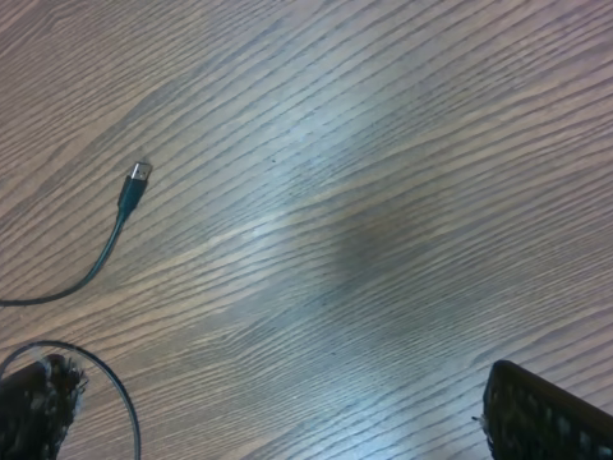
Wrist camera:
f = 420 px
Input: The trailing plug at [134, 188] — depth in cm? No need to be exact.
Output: ~31 centimeters.
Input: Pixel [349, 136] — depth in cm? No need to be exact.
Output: ~30 centimeters.
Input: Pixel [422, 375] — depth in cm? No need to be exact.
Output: ~32 centimeters.
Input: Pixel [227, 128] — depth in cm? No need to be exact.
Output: ~31 centimeters.
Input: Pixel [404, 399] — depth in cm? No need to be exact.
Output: ~32 centimeters.
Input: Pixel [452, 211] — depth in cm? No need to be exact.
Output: ~30 centimeters.
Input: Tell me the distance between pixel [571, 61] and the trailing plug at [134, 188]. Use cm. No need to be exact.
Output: ~32 centimeters.
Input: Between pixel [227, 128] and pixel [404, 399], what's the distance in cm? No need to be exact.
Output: ~25 centimeters.
